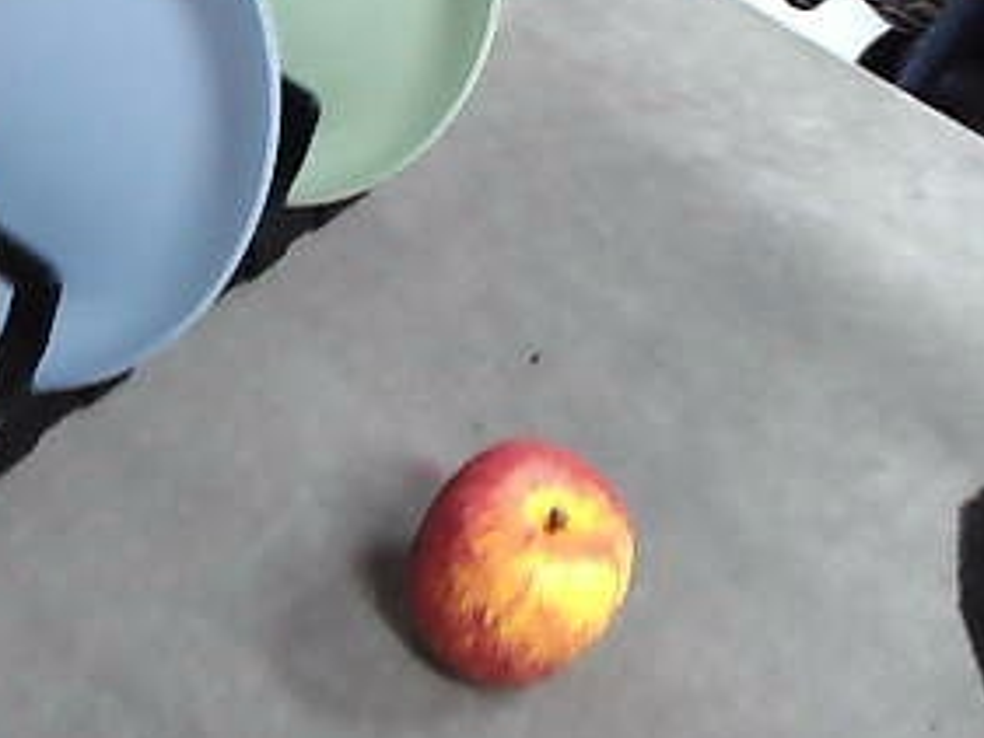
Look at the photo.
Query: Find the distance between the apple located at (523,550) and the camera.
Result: 50.8 cm
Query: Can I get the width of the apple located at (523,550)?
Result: 8.2 cm
